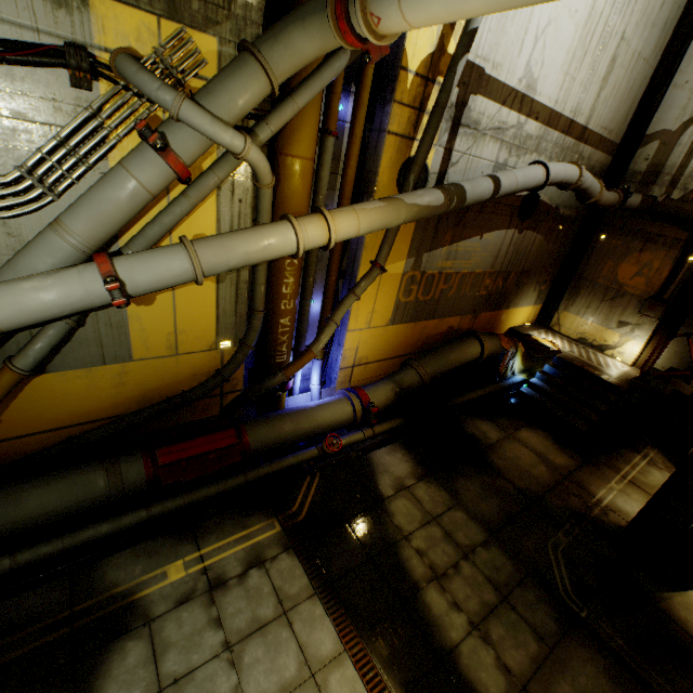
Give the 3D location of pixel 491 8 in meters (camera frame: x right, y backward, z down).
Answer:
(1.07, -2.56, -2.50)

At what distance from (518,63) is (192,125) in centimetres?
704

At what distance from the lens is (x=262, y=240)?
466 cm

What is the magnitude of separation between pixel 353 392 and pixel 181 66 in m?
6.23

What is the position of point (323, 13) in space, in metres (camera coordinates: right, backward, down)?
(-0.25, -3.76, -3.61)

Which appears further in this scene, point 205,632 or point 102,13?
point 205,632

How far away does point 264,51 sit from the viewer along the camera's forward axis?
407cm

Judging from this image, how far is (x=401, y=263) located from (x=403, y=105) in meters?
3.03

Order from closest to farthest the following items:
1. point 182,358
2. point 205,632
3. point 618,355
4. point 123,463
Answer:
point 205,632 < point 123,463 < point 182,358 < point 618,355

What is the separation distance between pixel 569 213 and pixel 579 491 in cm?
856

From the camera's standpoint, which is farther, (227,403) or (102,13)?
(227,403)

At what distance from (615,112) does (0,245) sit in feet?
47.0

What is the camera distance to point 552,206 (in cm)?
1049

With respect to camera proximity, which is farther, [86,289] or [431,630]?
[431,630]

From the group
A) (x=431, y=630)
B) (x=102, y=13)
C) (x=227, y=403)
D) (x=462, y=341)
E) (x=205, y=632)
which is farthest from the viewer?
(x=462, y=341)

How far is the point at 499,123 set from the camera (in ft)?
25.2

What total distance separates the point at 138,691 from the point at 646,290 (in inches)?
588

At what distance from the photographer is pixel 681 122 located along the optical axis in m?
9.89

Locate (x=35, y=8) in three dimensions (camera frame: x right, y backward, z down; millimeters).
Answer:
(-3090, -3439, -3359)

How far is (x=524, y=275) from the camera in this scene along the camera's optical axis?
11562 millimetres

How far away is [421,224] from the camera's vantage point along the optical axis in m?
7.80

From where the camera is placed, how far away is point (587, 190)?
8844mm

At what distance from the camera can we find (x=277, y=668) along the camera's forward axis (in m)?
4.14
